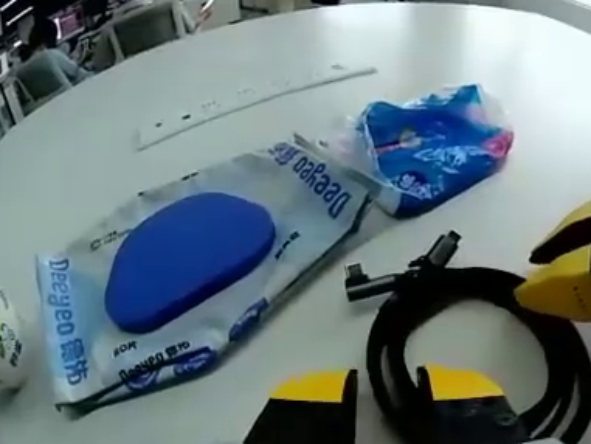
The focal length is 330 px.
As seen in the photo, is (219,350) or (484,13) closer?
(219,350)

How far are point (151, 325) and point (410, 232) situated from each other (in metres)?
0.152

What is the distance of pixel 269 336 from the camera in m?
0.149

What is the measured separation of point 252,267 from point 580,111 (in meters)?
0.425

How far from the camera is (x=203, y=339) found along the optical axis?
0.145 m

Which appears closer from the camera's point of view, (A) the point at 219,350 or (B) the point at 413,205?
(A) the point at 219,350

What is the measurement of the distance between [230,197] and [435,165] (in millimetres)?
133

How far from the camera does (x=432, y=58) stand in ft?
1.335

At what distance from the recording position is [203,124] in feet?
1.035

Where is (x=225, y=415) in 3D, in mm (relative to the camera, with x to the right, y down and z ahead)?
(-35, 82, 124)

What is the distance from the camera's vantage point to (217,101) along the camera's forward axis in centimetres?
35.3

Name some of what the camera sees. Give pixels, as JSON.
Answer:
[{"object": "coiled cable", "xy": [478, 345]}]

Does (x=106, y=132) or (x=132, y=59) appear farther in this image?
(x=132, y=59)

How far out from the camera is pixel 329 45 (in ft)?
1.560

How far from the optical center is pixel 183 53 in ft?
1.920

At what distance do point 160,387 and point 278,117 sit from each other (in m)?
0.248

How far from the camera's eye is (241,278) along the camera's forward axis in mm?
168

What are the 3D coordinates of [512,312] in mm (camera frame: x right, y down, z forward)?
(105, 46, 132)
